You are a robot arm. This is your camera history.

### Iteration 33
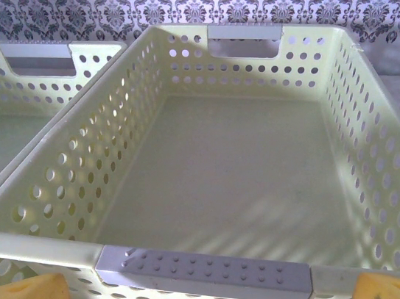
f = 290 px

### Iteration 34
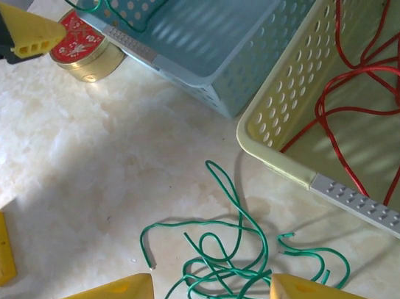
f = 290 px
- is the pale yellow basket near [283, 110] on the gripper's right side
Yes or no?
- Yes
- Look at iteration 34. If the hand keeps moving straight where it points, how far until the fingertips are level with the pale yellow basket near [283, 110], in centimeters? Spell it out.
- Eighteen centimetres
